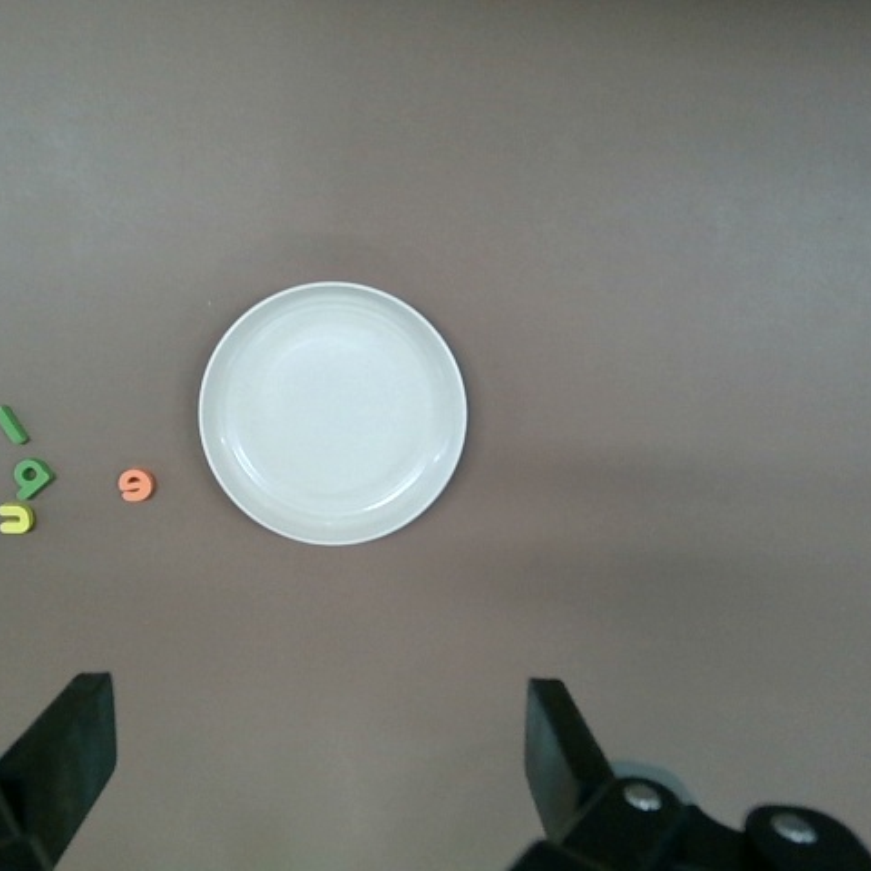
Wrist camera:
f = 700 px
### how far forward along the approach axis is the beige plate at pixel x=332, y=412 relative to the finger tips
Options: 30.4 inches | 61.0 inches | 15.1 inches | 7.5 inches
15.1 inches

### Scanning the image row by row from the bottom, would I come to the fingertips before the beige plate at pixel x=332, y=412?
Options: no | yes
yes

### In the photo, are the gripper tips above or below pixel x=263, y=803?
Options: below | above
above

